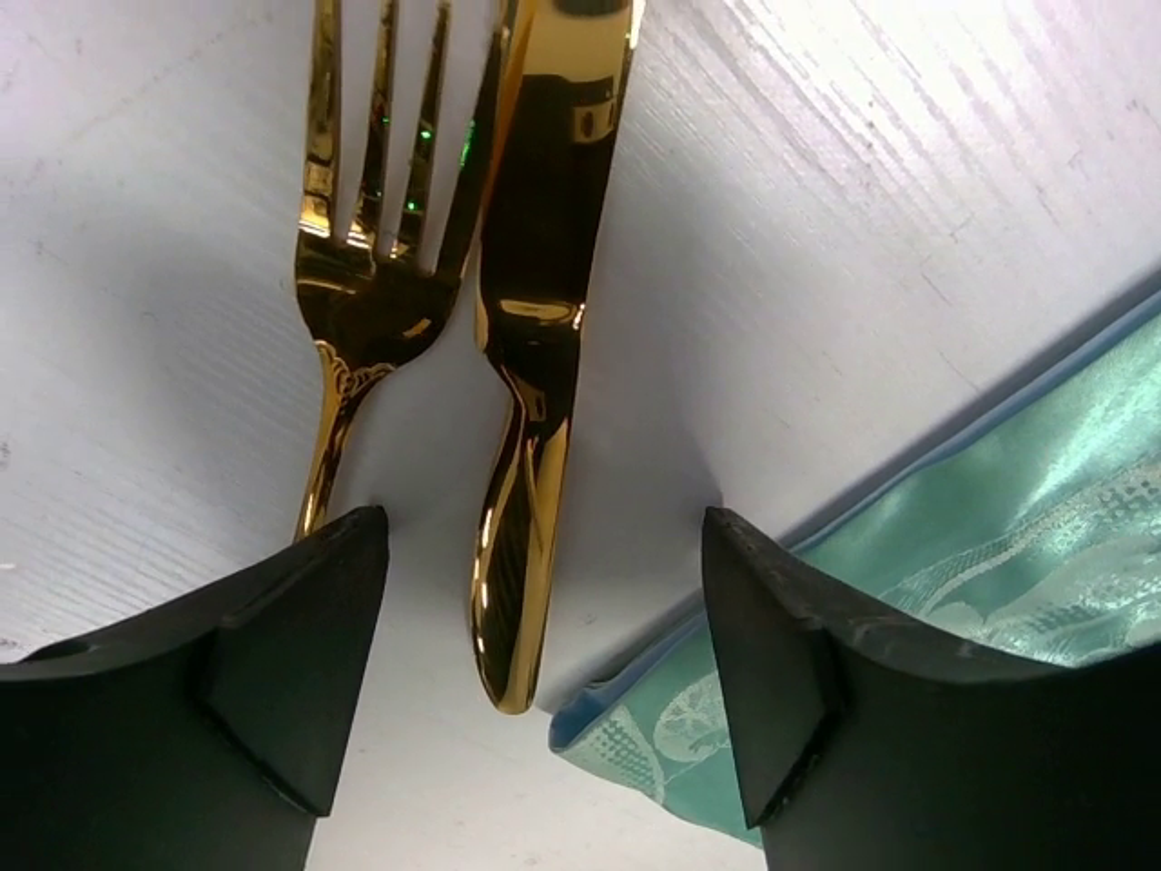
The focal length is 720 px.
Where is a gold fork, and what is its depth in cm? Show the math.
Location: (347, 309)
Edges: (297, 261), (461, 274)
Apparent size = √((461 - 297)² + (274 - 261)²) = 165 px
Real size ≈ 2.7 cm
Depth = focal length · real size / apparent size = 720 · 2.7 / 165 = 11.8 cm
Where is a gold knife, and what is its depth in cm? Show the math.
Location: (539, 273)
Edges: (477, 343), (578, 358)
Apparent size = √((578 - 477)² + (358 - 343)²) = 102 px
Real size ≈ 1.8 cm
Depth = focal length · real size / apparent size = 720 · 1.8 / 102 = 12.7 cm
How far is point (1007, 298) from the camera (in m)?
0.12
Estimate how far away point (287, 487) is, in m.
0.14
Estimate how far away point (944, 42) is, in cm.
9.7
